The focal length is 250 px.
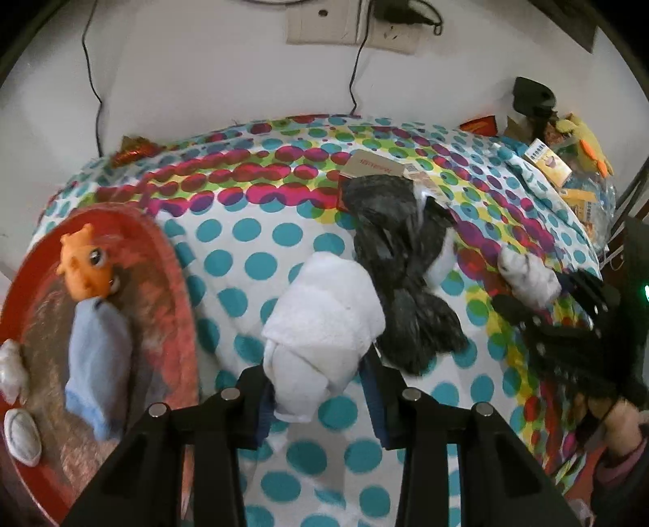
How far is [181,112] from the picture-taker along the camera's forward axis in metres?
0.237

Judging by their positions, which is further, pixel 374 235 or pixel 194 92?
pixel 194 92

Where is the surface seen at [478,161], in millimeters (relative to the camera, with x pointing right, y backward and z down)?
(235, -285, -176)

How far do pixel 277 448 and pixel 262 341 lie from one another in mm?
72

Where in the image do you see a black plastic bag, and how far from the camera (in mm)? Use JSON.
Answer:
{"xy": [406, 284], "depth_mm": 148}

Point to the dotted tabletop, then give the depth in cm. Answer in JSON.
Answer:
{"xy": [243, 243], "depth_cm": 19.3}

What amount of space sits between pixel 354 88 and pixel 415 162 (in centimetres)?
13.8

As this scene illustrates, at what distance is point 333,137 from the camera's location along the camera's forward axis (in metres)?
0.271

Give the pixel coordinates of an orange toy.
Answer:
[83, 268]

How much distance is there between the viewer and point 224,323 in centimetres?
15.0

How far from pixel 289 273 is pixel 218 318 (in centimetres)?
6.2

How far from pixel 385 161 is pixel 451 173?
0.134 metres

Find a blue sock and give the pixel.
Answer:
(97, 357)

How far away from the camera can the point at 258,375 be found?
0.279 feet

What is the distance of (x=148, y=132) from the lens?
24.2 cm

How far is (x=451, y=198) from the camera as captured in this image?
235 mm

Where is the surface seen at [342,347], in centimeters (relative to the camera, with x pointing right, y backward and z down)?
(0.8, -9.0, 2.5)

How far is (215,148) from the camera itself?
0.254 meters

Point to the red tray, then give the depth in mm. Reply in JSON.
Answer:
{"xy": [170, 284], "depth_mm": 131}

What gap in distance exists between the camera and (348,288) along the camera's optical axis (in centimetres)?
10.3

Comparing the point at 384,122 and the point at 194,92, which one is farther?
the point at 384,122

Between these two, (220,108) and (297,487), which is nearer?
(297,487)

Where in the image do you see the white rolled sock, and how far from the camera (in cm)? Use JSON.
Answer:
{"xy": [321, 324], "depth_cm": 9.2}
